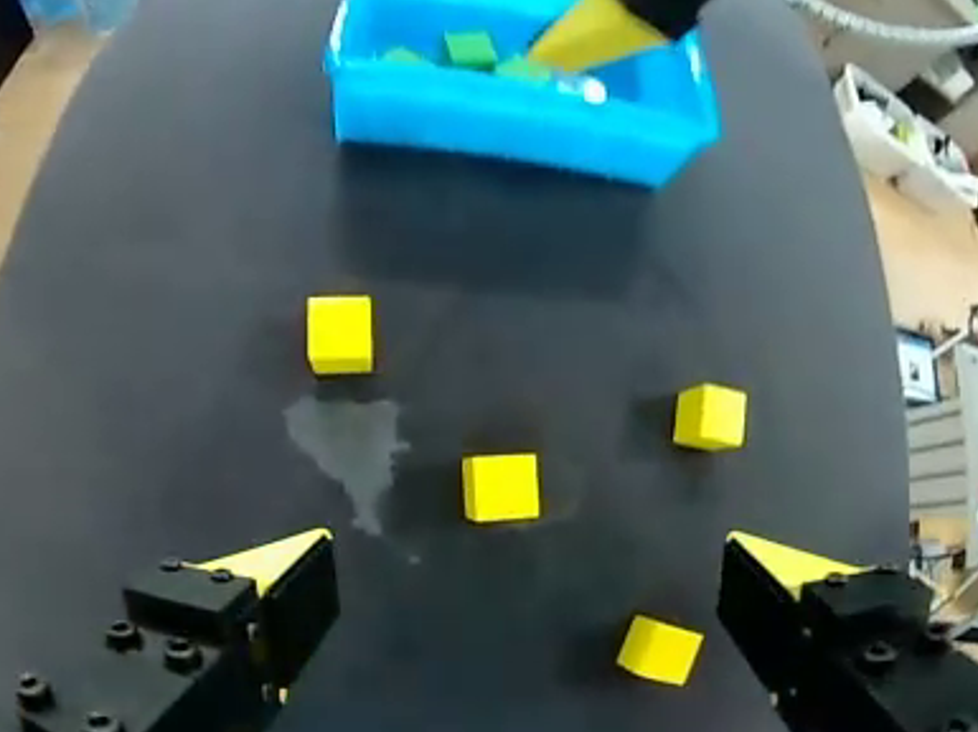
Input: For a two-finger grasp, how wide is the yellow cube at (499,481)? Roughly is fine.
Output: ~0.03 metres
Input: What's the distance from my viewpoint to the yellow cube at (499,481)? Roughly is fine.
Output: ~0.24 metres
